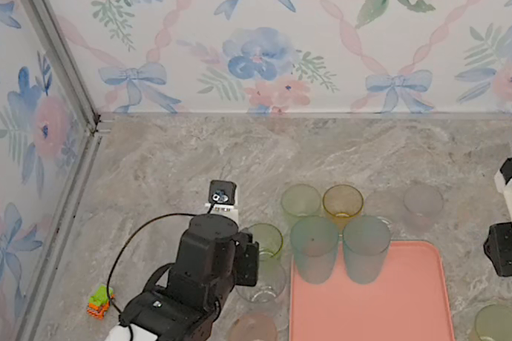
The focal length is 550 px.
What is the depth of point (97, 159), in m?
1.200
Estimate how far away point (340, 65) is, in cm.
118.1
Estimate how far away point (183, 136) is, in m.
1.212
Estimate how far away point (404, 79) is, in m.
1.225
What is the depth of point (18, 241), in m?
1.002
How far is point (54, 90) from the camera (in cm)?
114.7
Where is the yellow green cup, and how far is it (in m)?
(492, 334), 0.910 m
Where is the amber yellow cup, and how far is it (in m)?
(344, 196), 1.027 m
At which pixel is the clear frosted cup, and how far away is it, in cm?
(392, 213), 106.8 cm
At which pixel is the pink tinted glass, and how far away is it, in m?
(253, 339), 0.907 m
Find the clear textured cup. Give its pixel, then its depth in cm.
(425, 200), 100.9 cm
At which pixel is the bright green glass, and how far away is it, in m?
(268, 236), 0.965 m
